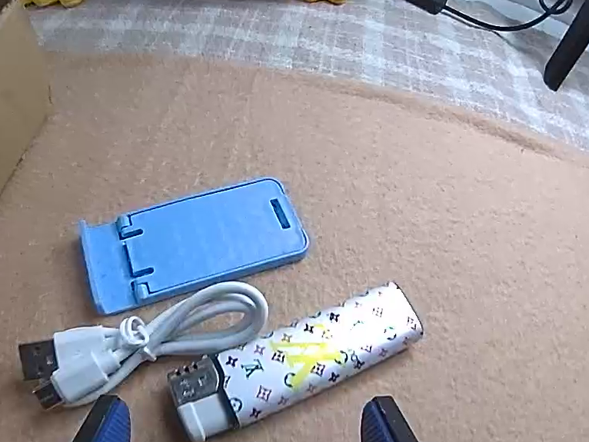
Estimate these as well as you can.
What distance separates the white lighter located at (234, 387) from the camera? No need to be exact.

Estimated at 14 centimetres.

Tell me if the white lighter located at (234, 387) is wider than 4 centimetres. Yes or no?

No.

